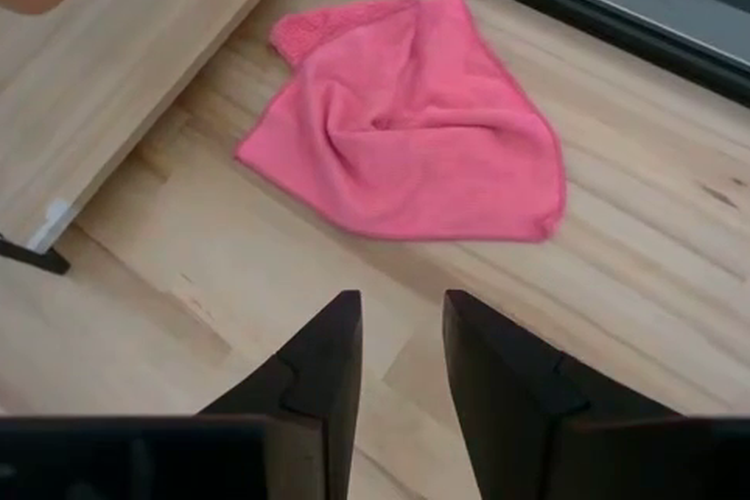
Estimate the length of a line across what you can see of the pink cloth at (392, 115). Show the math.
Real size ≈ 23.4 cm
Edges: (264, 114), (545, 118)
Size in the image = sqrt((545 - 264)^2 + (118 - 114)^2) = 281 px
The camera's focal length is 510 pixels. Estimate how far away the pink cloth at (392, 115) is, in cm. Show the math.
Depth = focal length * real size / size in the image = 510 * 23.4 / 281 = 42.5 cm
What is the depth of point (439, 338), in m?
0.370
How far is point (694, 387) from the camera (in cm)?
34.3
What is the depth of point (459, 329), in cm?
9.1
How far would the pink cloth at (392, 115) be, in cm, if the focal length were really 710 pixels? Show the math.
Depth = focal length * real size / size in the image = 710 * 23.4 / 281 = 59.1 cm
